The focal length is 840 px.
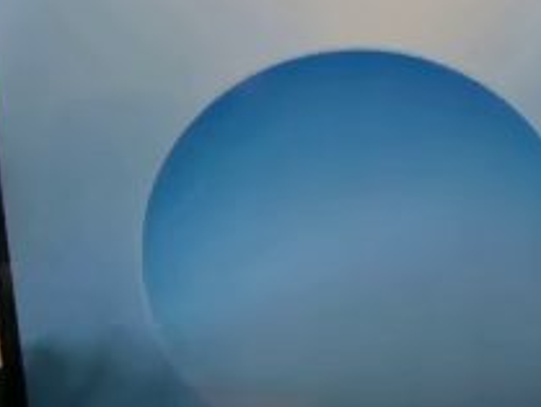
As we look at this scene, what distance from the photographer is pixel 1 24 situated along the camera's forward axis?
0.081m

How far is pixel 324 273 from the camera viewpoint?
3.35 inches

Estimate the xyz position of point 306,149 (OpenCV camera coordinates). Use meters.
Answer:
(0.004, -0.005, 0.081)

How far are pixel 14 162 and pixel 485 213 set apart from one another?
0.046 meters

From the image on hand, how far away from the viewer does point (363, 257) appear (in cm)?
8.4

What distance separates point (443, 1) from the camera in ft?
0.239

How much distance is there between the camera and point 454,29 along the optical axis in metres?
0.074

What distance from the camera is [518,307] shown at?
0.083 m

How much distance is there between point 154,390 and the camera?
9.2 centimetres

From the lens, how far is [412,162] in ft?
0.261

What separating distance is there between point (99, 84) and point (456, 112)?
3.4cm

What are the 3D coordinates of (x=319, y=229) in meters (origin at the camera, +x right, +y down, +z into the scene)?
(0.005, 0.002, 0.083)

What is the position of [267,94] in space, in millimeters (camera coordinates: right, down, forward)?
(0, -10, 79)

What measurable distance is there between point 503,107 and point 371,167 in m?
0.014

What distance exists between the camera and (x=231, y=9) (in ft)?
0.253

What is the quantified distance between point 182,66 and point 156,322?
0.087 feet
